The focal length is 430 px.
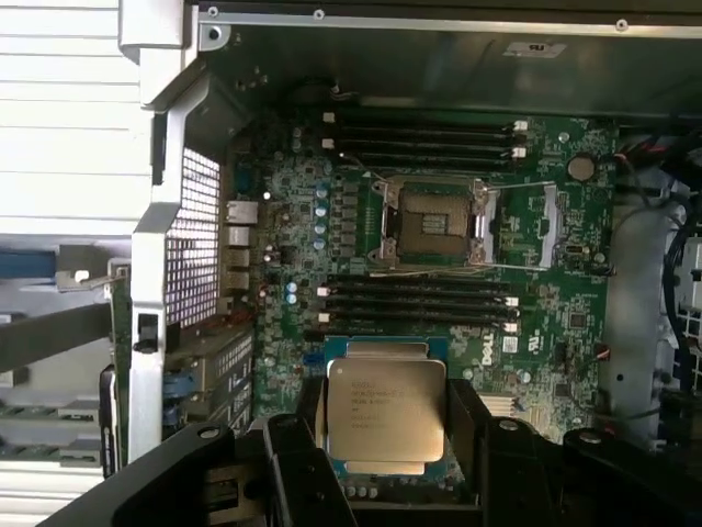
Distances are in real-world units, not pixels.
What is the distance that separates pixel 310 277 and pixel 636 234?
10.76 inches

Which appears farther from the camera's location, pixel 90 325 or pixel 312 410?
pixel 90 325

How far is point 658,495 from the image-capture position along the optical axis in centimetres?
7.8

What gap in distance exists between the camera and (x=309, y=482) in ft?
0.263

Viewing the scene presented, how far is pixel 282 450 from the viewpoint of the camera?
93 mm

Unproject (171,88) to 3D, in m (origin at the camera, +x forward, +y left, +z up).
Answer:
(0.213, 0.088, 0.089)

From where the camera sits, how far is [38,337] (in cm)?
30.0

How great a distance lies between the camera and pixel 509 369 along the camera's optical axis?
0.357 metres

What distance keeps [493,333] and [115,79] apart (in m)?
0.393

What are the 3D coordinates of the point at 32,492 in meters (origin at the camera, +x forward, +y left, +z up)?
(0.387, 0.288, -0.203)

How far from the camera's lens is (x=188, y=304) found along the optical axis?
0.255 m

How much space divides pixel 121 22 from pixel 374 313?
0.827 feet

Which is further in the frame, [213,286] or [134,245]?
[213,286]

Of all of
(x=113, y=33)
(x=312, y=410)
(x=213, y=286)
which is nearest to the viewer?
(x=312, y=410)

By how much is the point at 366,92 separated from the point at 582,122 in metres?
0.178

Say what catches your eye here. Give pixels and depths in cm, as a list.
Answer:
- cpu (386, 412): 14.4 cm

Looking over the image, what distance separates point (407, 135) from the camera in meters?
0.349

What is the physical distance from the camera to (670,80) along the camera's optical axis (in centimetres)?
25.8
